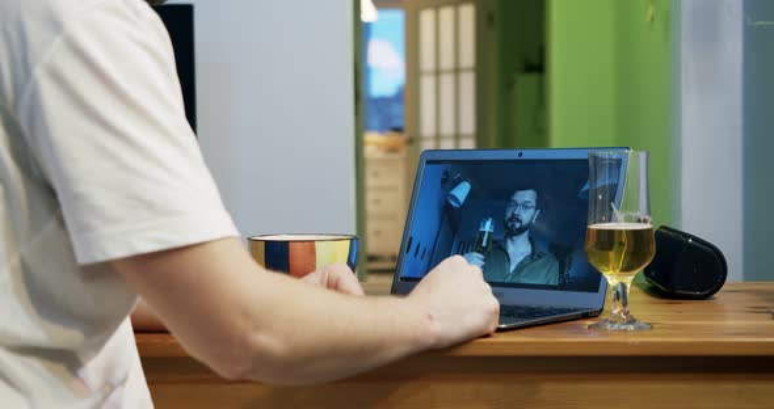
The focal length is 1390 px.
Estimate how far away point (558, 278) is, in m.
1.633
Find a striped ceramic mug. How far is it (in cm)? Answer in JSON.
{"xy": [303, 252], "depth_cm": 164.7}
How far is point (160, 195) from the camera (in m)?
1.173
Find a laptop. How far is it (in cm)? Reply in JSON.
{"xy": [509, 230], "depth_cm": 166.5}
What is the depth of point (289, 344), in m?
1.235
